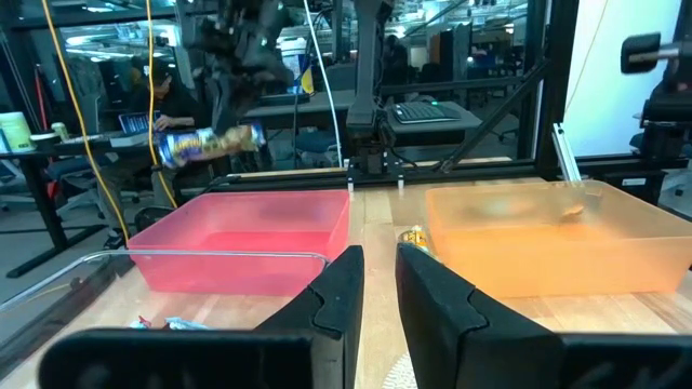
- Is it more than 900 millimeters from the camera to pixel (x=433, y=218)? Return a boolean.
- False
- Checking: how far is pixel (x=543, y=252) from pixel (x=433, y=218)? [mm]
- My estimate is 165 millimeters.
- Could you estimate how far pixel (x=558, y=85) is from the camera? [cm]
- 64.9 centimeters or so.
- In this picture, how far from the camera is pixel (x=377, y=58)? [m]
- It's roughly 0.663 meters from the lens.
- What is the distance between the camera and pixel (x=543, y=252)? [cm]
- I'd estimate 35.2 centimeters.
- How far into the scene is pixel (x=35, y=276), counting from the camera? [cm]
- I'd estimate 165.6 centimeters.
